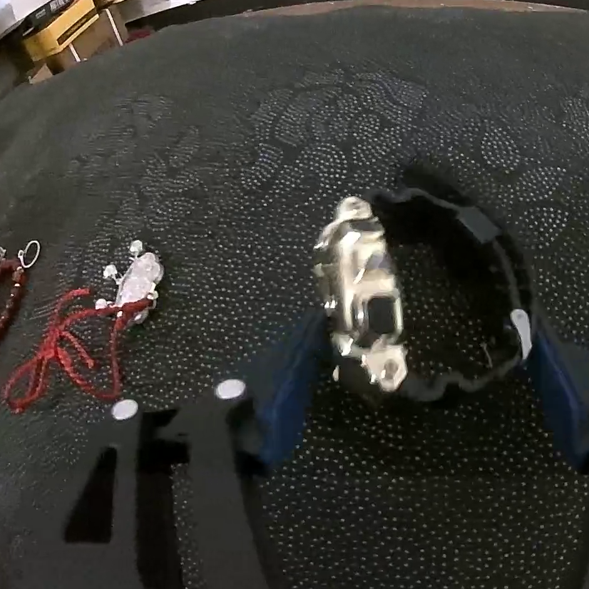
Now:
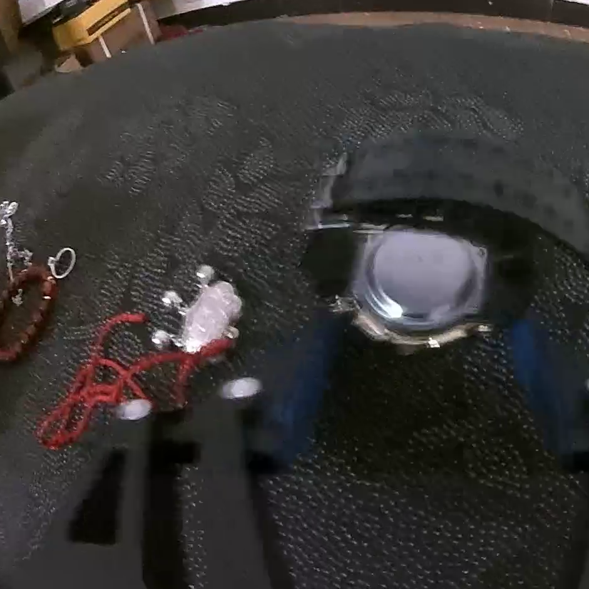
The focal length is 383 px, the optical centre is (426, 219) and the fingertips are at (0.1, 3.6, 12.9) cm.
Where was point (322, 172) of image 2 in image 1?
[238, 152]
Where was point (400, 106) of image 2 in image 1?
[312, 85]
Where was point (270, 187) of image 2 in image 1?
[193, 169]
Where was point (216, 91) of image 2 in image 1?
[159, 88]
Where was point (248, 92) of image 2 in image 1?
[186, 86]
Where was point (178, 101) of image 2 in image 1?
[127, 100]
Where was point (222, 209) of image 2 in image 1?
[154, 192]
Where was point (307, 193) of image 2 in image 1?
[222, 171]
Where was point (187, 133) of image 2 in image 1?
[132, 128]
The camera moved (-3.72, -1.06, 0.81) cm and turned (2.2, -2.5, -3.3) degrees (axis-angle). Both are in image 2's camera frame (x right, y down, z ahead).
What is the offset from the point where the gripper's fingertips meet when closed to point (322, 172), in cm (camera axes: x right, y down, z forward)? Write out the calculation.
Match in image 1: (238, 152)
Lens distortion: too large to triangulate
Depth by eye ≈ 16.7 cm
Right of the camera ≈ -4.7 cm
Down from the camera ≈ -2.1 cm
Offset = (right, down, depth) − fingertips = (-4.7, -2.1, 16.7) − (0.1, 3.6, 12.9) = (-4.8, -5.7, 3.8) cm
Between the fingers? no
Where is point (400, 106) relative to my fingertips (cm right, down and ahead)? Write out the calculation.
Match in image 1: (312, 85)
Lens distortion: too large to triangulate
Depth by eye ≈ 19.7 cm
Right of the camera ≈ -1.4 cm
Down from the camera ≈ -6.0 cm
Offset = (right, down, depth) − fingertips = (-1.4, -6.0, 19.7) − (0.1, 3.6, 12.9) = (-1.5, -9.6, 6.8) cm
Between the fingers? no
